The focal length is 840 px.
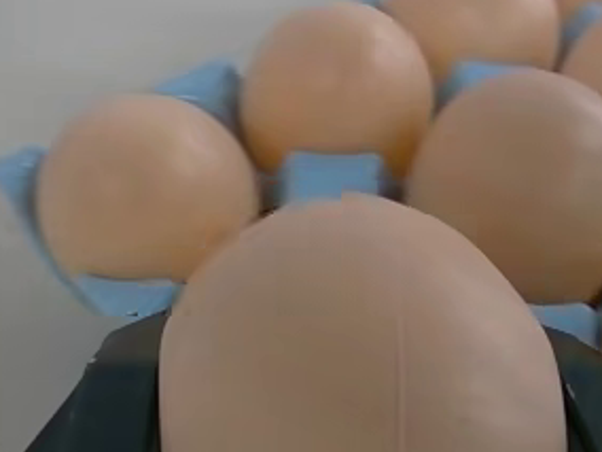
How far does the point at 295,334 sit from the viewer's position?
0.068 meters

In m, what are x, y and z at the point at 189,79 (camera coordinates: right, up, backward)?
(-0.023, 0.030, -0.172)

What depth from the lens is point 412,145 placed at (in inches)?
6.40

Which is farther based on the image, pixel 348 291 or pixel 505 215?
pixel 505 215

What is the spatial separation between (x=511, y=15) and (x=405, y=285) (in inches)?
5.01

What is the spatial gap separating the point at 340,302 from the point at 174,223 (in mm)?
71

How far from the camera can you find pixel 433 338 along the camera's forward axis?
2.68 inches

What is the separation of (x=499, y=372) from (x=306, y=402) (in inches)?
0.64

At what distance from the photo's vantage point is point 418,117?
16.4cm

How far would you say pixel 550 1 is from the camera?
190 millimetres

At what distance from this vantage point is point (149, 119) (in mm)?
142

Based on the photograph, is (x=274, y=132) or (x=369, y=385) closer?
(x=369, y=385)

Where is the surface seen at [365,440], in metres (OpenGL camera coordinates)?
(0.005, -0.017, -0.064)

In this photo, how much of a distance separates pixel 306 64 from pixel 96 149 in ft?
0.138

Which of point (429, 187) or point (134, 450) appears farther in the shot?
point (429, 187)

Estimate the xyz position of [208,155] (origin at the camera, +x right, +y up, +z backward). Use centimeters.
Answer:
(-1.6, 1.2, -14.2)

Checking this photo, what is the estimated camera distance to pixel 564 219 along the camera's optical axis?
13.8cm

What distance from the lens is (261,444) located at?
0.064m

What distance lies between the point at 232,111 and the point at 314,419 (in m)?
0.110

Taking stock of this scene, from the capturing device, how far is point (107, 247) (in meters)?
0.137

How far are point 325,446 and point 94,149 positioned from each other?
0.089 meters
